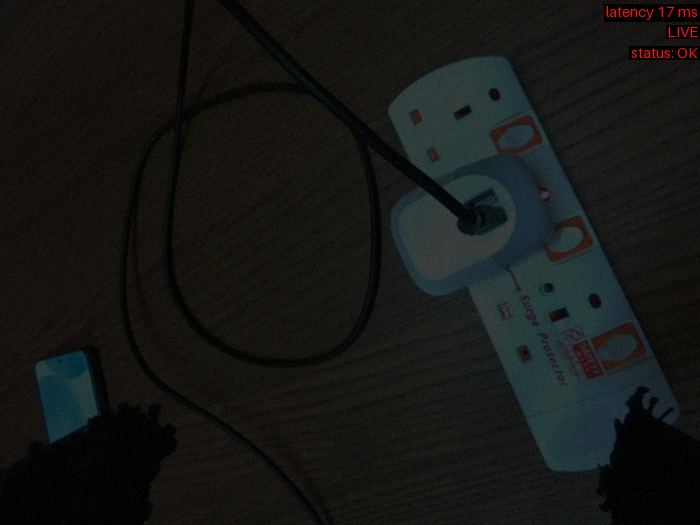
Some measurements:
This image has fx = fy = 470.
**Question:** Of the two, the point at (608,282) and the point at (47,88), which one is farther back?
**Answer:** point at (47,88)

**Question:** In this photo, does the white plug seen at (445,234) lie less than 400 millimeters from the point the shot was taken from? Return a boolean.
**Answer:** true

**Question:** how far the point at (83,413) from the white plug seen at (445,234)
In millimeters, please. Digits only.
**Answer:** 353

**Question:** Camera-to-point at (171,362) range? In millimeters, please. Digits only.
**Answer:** 367

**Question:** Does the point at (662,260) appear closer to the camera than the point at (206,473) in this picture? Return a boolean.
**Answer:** true

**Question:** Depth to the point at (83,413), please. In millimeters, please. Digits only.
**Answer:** 404

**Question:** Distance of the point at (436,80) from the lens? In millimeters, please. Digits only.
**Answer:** 236

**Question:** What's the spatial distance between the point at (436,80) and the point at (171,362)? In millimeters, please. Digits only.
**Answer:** 277

